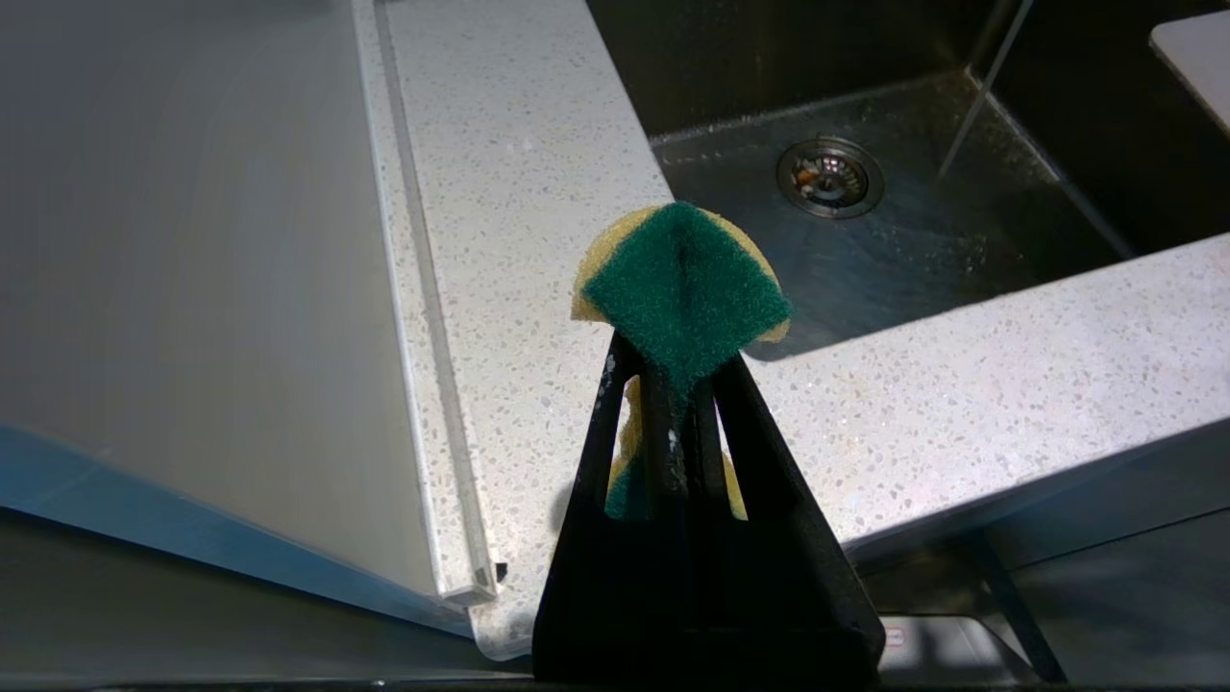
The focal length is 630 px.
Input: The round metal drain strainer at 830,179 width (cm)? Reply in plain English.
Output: For the round metal drain strainer at 830,179, the width is 11.9 cm.
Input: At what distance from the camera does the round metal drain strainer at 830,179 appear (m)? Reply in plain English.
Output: From the lens, the round metal drain strainer at 830,179 is about 0.702 m away.
